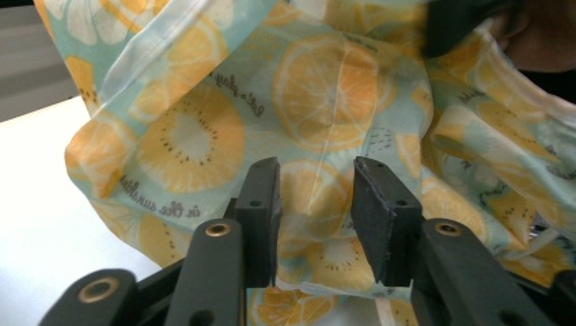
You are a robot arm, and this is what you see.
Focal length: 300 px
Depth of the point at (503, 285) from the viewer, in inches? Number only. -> 2.0
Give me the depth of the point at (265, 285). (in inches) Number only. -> 3.0
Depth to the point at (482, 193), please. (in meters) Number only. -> 0.164
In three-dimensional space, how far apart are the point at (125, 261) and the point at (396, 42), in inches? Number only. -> 9.0
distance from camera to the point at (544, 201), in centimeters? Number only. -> 12.8
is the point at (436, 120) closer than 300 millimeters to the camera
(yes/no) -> yes
